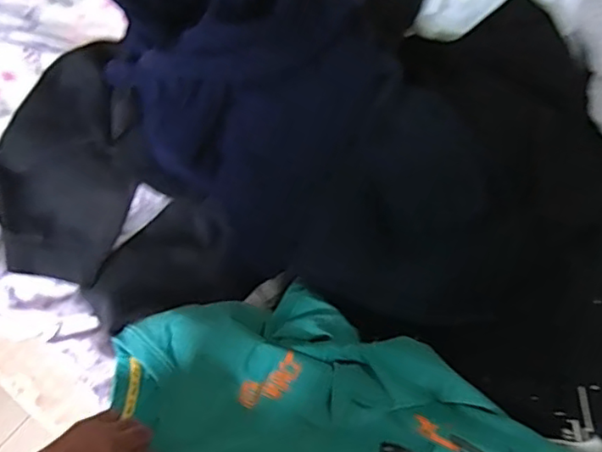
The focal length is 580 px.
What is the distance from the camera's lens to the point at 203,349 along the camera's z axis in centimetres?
66.1

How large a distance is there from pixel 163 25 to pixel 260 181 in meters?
0.174

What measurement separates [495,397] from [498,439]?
0.147 feet

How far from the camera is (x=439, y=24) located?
697 millimetres

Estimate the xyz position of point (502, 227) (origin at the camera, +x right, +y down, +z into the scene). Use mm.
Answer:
(215, 3, 606)

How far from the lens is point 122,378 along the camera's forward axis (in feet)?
2.224

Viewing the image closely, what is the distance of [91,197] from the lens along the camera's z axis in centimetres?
75.6

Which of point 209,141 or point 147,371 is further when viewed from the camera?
point 147,371

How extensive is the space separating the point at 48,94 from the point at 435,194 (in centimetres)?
47.2

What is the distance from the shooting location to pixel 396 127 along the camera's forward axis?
1.963ft

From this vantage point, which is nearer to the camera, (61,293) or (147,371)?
(147,371)

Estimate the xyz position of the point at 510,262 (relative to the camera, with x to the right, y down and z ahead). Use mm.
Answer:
(225, 40, 609)

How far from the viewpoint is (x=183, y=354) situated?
67.7 cm

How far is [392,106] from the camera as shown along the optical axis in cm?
58.7

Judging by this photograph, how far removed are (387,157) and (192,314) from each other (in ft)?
0.909

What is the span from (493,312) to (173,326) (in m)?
0.358

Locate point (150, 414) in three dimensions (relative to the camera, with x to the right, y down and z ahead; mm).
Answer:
(-170, 217, 670)

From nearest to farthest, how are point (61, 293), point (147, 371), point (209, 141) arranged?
point (209, 141) < point (147, 371) < point (61, 293)

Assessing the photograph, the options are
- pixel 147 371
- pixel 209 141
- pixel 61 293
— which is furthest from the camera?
pixel 61 293

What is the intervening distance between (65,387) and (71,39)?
0.432 m

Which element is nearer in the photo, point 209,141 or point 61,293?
point 209,141

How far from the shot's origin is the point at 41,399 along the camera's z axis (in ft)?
2.501

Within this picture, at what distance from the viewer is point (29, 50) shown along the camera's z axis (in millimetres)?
741
